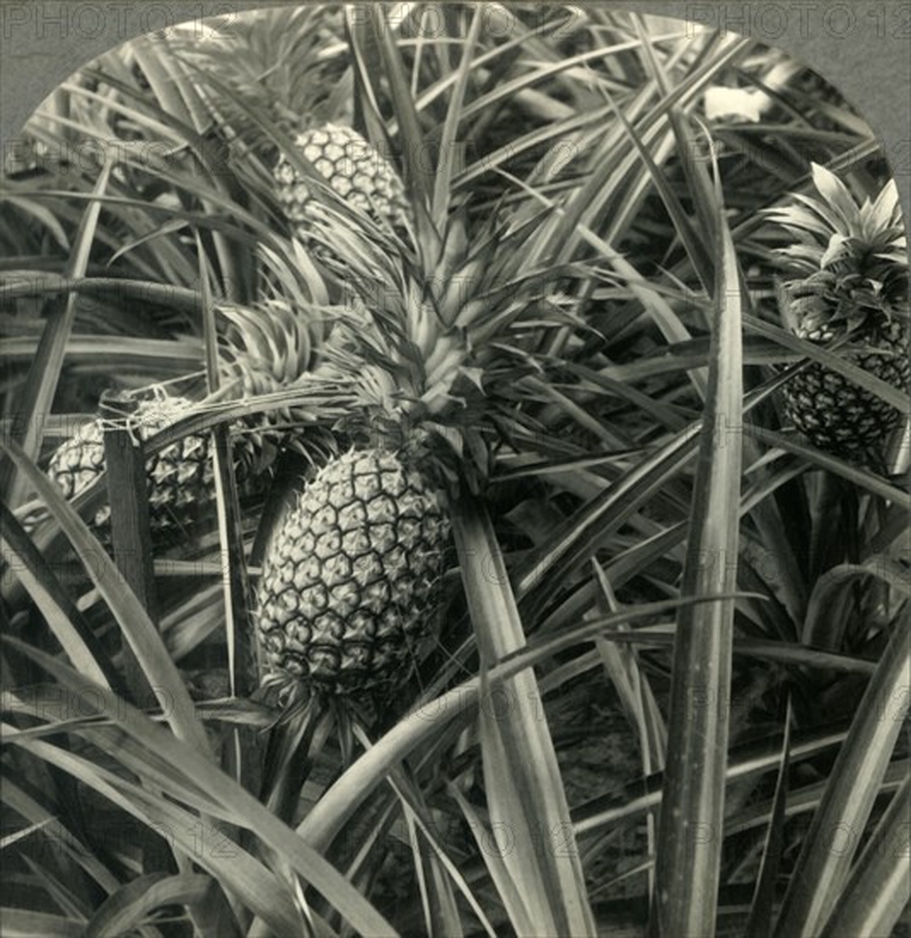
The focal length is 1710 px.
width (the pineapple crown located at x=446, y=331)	0.2m
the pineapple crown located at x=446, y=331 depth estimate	1.2m
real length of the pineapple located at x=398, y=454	0.4m
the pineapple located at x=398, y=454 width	0.1m
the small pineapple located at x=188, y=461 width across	0.1m
